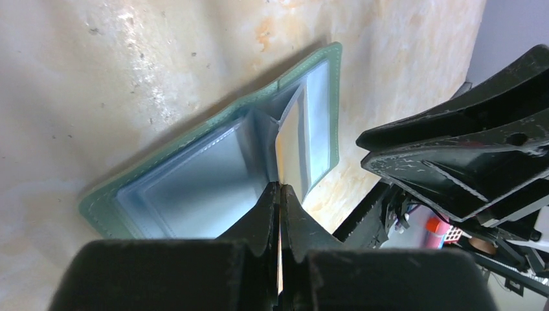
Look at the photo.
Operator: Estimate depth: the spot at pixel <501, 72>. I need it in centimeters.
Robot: 17.8 centimeters
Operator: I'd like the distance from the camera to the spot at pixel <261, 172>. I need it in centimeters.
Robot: 16.0 centimeters
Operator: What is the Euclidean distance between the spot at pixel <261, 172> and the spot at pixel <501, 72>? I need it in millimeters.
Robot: 167 millimeters
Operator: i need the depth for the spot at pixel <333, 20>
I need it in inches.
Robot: 7.0 inches
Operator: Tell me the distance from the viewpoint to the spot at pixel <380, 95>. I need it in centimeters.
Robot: 26.9 centimeters
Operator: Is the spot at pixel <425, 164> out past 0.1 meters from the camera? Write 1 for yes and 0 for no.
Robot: 1
